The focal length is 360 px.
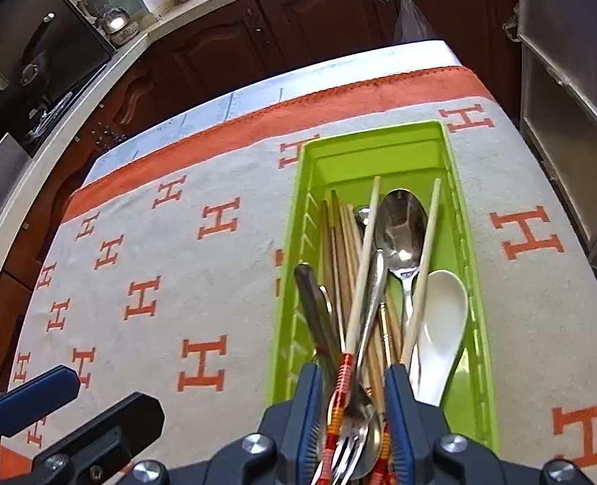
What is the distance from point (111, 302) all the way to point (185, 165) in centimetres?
19.7

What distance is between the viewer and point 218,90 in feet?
3.60

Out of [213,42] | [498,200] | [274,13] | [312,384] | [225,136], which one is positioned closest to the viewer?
[312,384]

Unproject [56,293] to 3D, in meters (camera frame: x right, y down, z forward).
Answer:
(-0.344, 0.060, 0.423)

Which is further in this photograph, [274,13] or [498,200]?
[274,13]

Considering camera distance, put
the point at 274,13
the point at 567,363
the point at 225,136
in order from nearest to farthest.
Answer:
1. the point at 567,363
2. the point at 225,136
3. the point at 274,13

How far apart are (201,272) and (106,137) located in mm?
646

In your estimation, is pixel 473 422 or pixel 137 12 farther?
pixel 137 12

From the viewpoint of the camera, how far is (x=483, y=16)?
0.81 metres

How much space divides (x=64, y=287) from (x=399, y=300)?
1.439 ft

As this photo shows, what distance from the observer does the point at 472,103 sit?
0.33 meters

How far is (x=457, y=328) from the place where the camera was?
7.52 inches

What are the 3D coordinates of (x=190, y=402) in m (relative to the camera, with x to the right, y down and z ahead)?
(-0.087, 0.119, 0.250)

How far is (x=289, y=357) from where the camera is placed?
20.3cm

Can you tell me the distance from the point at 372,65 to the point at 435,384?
0.42 metres

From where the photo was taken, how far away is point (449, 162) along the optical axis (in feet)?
0.78

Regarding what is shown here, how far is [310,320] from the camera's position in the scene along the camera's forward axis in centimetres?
20.7

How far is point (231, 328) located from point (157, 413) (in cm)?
16.0

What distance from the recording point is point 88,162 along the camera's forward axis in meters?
0.70

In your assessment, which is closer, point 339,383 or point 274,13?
point 339,383

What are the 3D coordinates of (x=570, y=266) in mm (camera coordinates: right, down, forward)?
(186, 12, 197)

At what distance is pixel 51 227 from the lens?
58.6 centimetres

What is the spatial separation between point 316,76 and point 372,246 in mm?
340
